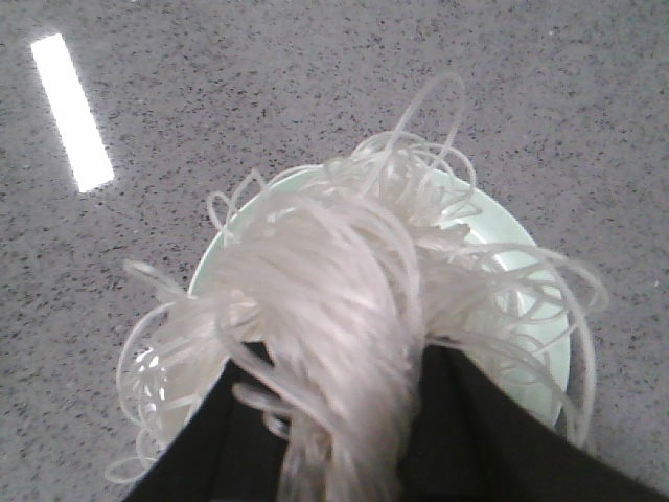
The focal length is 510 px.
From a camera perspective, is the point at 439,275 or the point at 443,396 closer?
the point at 443,396

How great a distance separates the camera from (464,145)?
12.18 inches

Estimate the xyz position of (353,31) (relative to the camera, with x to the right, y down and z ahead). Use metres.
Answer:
(0.015, -0.141, 0.352)

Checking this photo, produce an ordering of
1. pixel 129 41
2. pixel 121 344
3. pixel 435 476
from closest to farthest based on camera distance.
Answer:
1. pixel 435 476
2. pixel 121 344
3. pixel 129 41

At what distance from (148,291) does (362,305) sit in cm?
19.9

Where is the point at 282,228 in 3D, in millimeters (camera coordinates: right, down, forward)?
(-12, -3, 124)

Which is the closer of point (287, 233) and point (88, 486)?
point (287, 233)

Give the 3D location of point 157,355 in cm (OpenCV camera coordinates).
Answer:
(-5.5, 3.7, 16.4)

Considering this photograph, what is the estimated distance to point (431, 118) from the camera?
1.046 feet

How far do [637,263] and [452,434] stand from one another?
23.6cm

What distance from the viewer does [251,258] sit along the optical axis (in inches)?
4.82

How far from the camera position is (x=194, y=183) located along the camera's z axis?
0.994ft

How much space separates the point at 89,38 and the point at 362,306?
33.9cm

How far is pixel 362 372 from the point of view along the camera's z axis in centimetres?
9.7

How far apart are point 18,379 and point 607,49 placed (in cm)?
39.7

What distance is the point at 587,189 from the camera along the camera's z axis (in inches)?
11.62

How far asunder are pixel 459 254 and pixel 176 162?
0.696ft

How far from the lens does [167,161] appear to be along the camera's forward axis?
0.31 metres

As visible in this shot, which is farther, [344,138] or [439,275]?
[344,138]

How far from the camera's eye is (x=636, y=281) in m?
0.27

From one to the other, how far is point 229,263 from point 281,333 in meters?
0.03

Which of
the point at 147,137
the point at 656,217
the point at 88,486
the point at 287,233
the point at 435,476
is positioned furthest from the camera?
the point at 147,137

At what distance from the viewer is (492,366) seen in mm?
164
